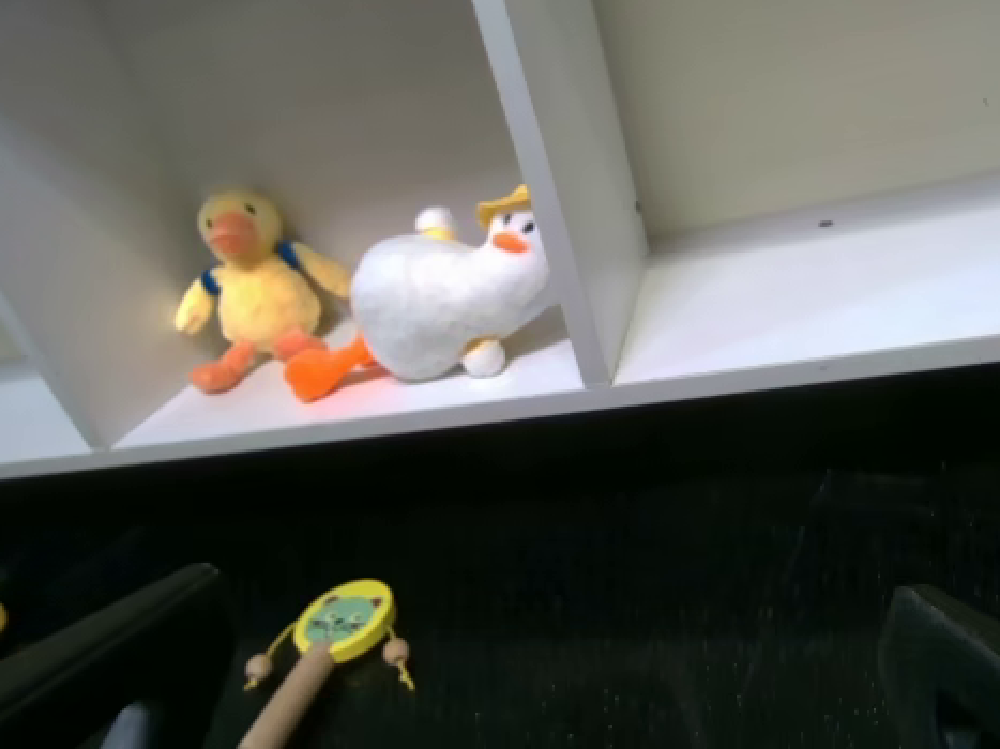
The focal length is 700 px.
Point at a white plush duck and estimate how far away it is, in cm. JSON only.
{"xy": [444, 292], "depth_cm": 30.8}
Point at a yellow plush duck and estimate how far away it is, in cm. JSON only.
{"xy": [273, 307], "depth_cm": 39.5}
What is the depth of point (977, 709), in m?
0.08
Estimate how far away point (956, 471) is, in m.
0.30
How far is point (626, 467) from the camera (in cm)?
36.5
